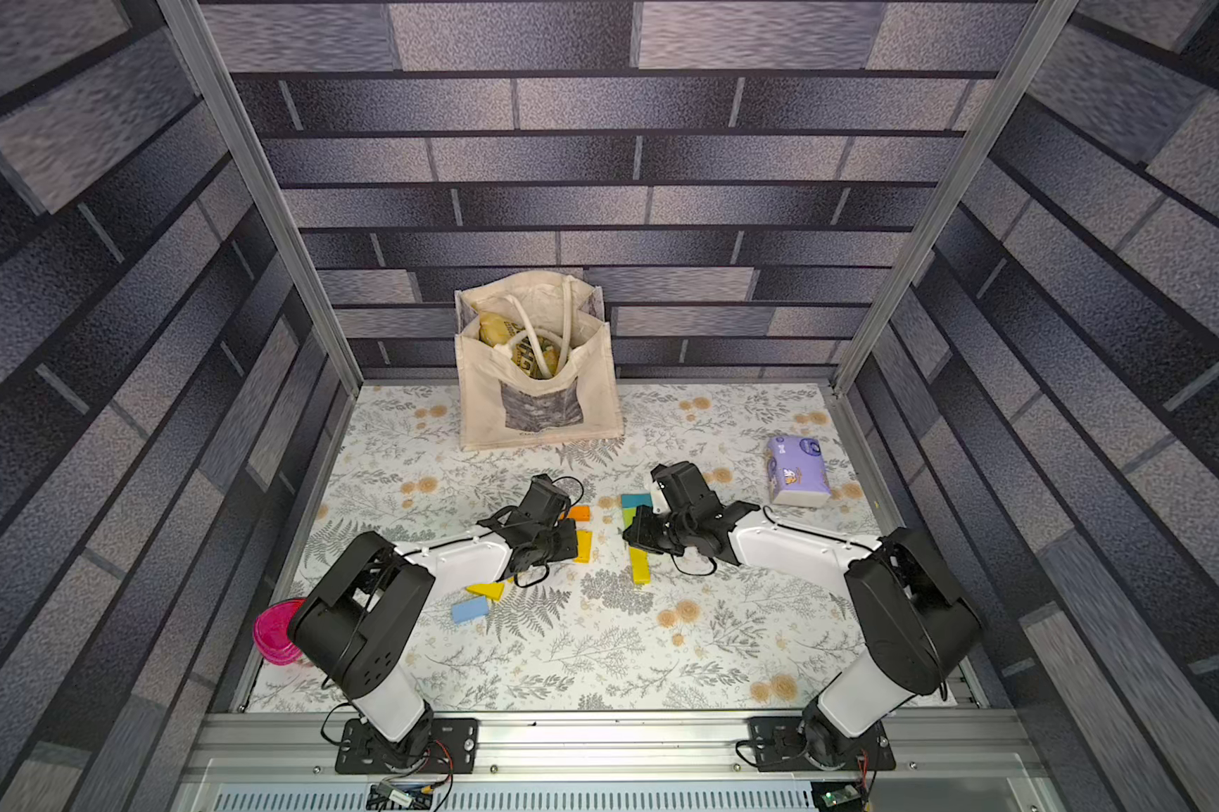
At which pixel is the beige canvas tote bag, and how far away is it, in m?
(535, 350), 0.975 m
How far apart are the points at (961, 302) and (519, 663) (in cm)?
97.6
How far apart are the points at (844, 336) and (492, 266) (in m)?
0.81
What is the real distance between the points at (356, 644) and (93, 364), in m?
0.46
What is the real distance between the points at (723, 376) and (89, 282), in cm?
115.9
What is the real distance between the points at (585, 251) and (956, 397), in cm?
72.5
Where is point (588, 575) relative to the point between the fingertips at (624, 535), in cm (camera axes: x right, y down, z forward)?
-6.4, 7.4, 1.0
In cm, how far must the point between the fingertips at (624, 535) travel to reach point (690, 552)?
14.0
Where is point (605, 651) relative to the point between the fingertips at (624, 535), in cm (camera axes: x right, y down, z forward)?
-3.9, 17.5, -7.3
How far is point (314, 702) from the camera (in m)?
0.80
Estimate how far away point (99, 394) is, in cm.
59.2
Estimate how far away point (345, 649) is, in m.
0.46
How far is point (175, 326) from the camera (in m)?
0.71
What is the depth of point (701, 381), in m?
1.28
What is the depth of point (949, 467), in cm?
91.8
